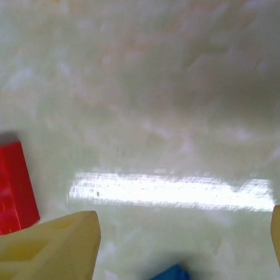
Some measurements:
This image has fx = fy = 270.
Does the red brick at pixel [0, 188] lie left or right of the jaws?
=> left
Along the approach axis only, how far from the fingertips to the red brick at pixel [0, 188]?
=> 76 mm
